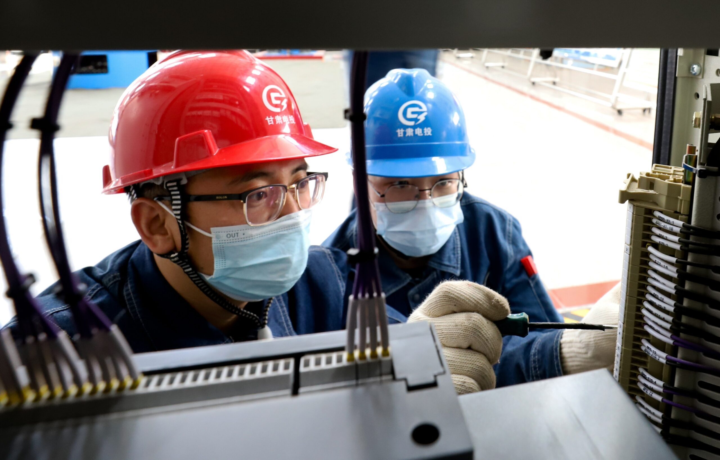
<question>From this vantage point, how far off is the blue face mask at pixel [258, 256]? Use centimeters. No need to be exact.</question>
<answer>87</answer>
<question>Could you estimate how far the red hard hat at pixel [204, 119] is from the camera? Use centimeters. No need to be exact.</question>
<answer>81</answer>
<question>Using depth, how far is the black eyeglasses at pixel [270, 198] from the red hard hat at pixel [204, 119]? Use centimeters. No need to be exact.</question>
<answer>12</answer>
